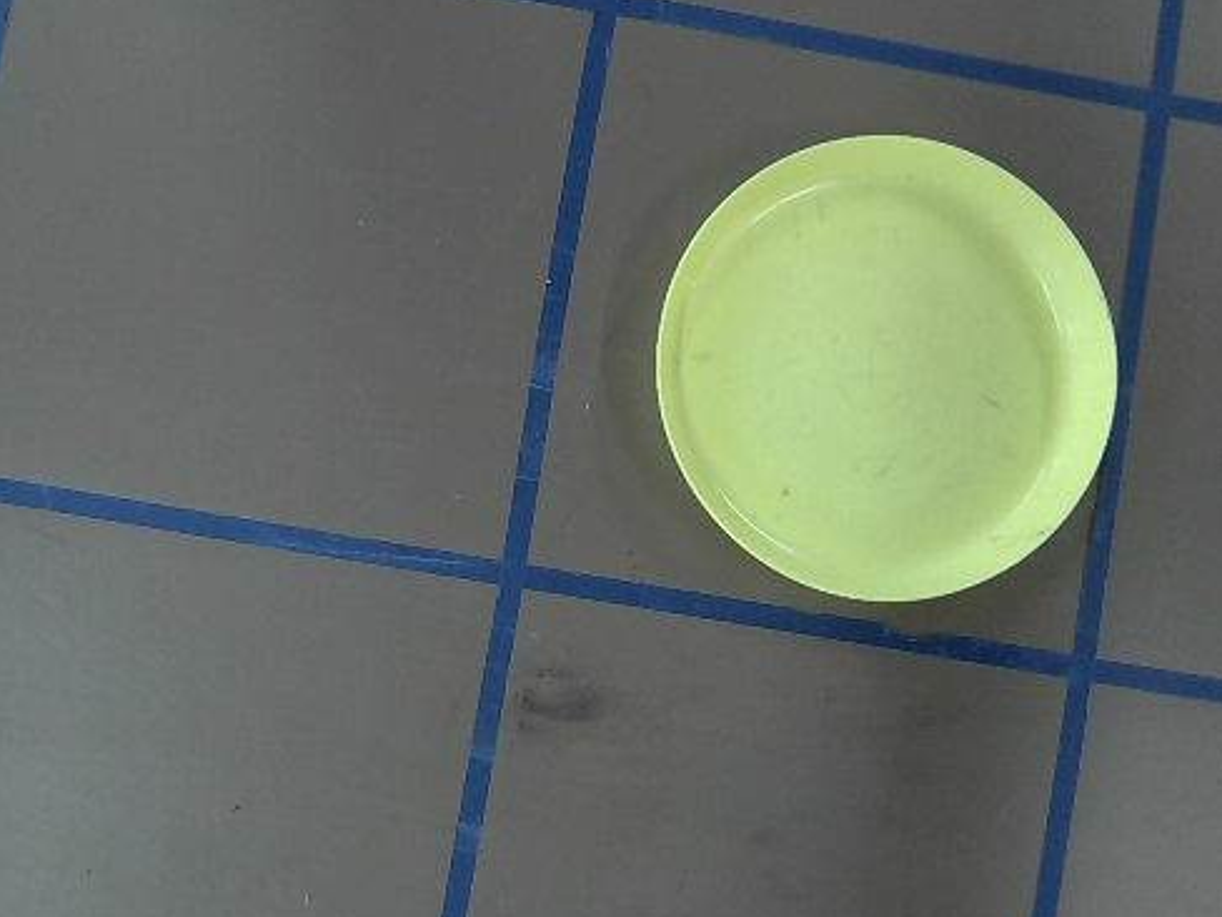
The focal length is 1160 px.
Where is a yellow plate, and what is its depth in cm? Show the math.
Pixel: (890, 372)
Opposite edges: (886, 136), (886, 602)
Size in pixels = 602 - 136 = 466 px
Actual size ≈ 18.5 cm
Distance from the camera = focal length * actual size / size in pixels = 1160 * 18.5 / 466 = 46.1 cm
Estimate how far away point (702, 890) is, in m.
0.467
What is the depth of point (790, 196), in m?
0.467
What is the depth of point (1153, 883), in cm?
47.3
